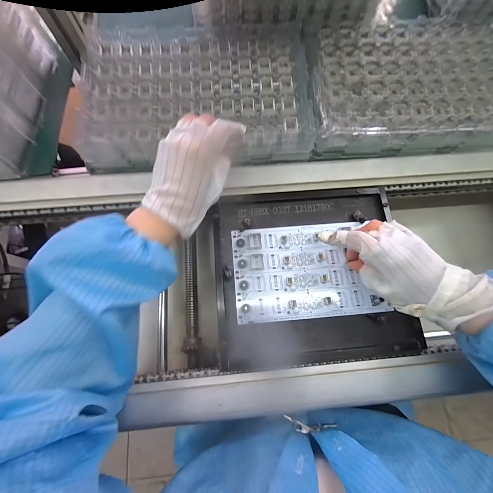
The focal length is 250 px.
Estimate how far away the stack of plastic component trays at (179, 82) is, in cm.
38.1
